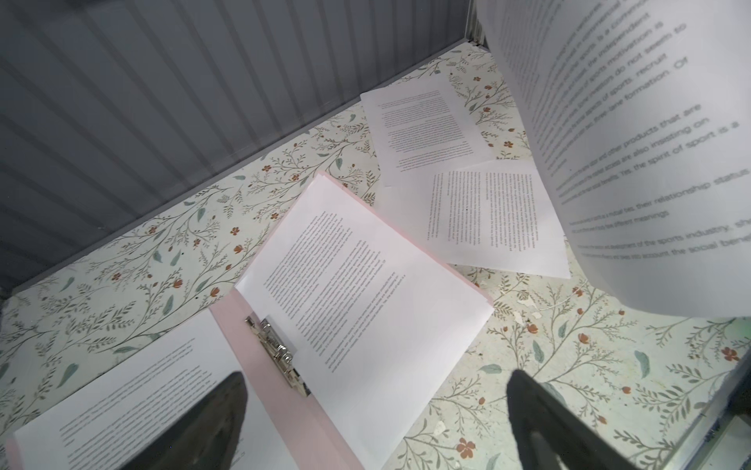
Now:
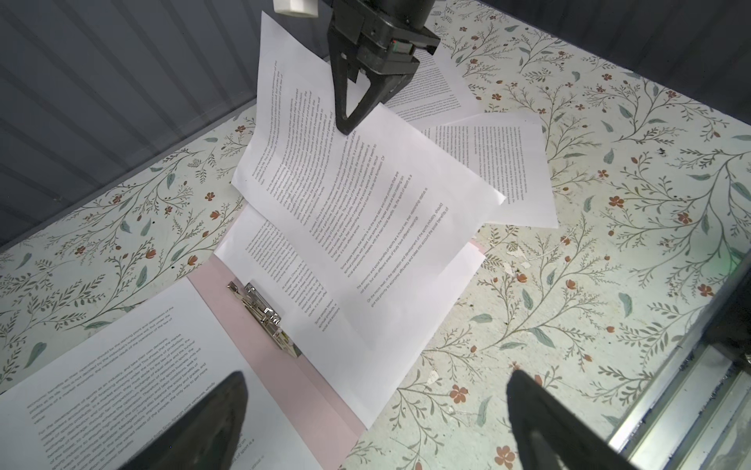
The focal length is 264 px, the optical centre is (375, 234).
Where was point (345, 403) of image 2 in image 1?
[351, 449]
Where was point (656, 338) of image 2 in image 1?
[677, 403]
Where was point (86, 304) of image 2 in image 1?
[117, 328]
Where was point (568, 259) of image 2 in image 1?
[580, 311]
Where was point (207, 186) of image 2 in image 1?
[233, 221]
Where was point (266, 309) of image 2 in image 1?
[280, 346]
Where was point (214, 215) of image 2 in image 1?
[237, 249]
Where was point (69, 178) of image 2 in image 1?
[113, 209]
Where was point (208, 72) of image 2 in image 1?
[242, 117]
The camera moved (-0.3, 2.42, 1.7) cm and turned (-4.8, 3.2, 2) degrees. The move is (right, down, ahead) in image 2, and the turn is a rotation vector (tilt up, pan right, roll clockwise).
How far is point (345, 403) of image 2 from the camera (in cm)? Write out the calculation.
Same point in image 1: (351, 449)
Lens distortion: small, but non-square pixels can throw off triangulation
Depth ≈ 29.3 cm
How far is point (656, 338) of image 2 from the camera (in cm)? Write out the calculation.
Same point in image 1: (677, 403)
Lens distortion: small, but non-square pixels can throw off triangulation
Depth ≈ 29.3 cm
